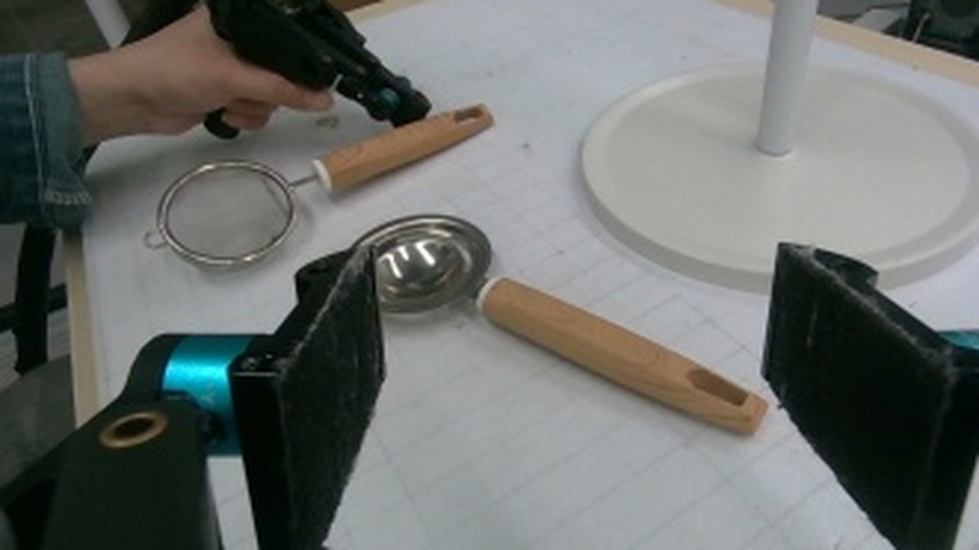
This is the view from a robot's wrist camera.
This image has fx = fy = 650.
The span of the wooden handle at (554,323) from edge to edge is 21 mm.
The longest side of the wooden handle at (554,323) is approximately 118 mm.
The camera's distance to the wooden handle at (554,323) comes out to 259 mm.
